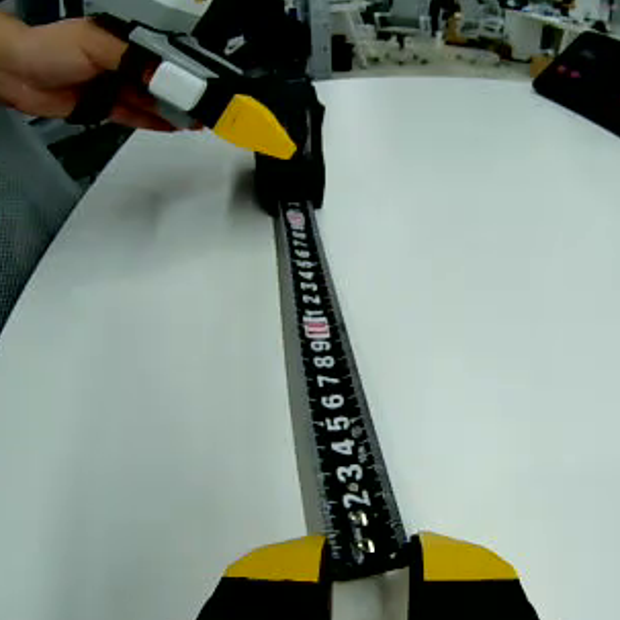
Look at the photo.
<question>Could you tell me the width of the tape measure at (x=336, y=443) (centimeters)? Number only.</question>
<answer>2.7</answer>
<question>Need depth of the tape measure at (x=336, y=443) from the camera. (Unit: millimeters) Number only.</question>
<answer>144</answer>
